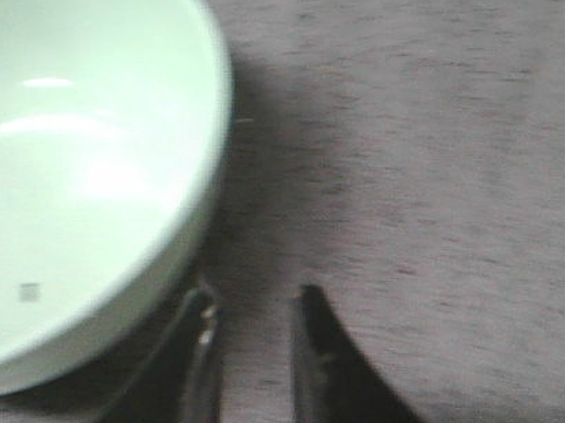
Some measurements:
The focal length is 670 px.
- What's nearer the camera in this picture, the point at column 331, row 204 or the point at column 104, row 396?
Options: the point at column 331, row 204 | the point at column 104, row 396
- the point at column 104, row 396
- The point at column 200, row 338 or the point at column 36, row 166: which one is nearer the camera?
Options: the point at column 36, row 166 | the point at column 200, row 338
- the point at column 200, row 338
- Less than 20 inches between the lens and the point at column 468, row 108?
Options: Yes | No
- Yes
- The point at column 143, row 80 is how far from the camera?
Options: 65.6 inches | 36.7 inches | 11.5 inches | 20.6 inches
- 11.5 inches
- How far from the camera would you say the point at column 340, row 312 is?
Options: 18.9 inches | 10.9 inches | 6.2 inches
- 10.9 inches
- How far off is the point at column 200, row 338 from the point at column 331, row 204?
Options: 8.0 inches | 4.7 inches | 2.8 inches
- 8.0 inches
